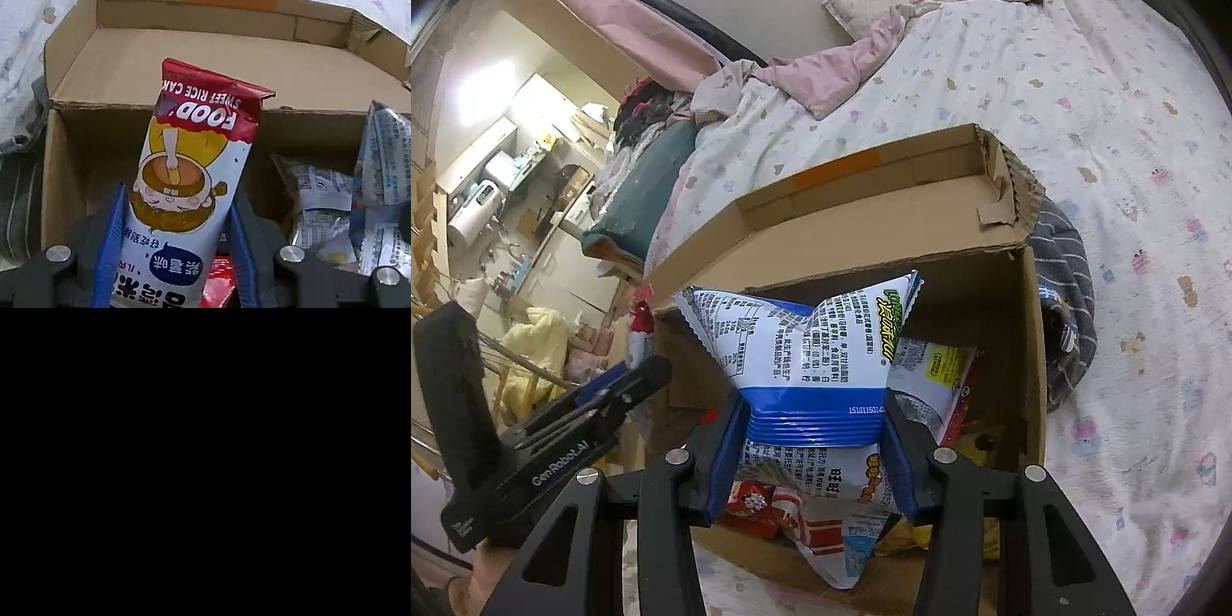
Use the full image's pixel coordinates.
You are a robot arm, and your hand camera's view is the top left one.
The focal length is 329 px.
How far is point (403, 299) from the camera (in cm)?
5.2
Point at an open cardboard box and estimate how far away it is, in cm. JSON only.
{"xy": [278, 65], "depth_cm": 24.3}
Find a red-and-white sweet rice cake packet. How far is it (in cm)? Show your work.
Pixel: (192, 188)
Endpoints: (132, 185), (227, 215)
Apparent size = √((227 − 132)² + (215 − 185)²) = 100 px
True size ≈ 3.3 cm
Depth = focal length × true size ÷ apparent size = 329 × 3.3 ÷ 100 = 10.9 cm
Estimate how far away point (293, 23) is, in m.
0.329
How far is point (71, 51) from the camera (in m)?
0.206
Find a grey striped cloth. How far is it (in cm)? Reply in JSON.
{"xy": [15, 193], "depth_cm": 22.2}
